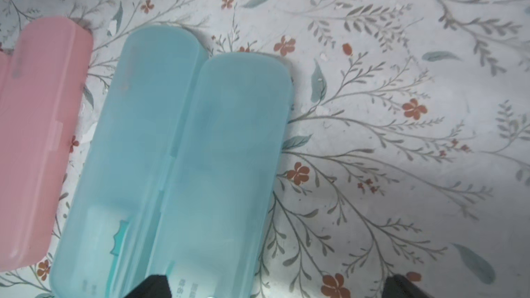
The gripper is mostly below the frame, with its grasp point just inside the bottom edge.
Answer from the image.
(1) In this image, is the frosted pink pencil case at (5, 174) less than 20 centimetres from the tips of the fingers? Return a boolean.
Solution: false
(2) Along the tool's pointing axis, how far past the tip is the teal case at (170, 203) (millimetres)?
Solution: 78 millimetres
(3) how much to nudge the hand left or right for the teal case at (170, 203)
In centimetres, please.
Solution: 7.9 centimetres left
